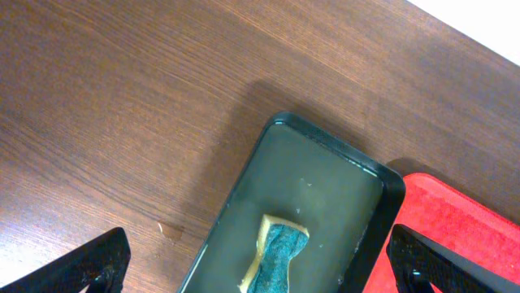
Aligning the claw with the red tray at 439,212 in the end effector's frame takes 25 cm to the right and 17 cm down.
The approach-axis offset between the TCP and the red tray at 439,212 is 21 cm.
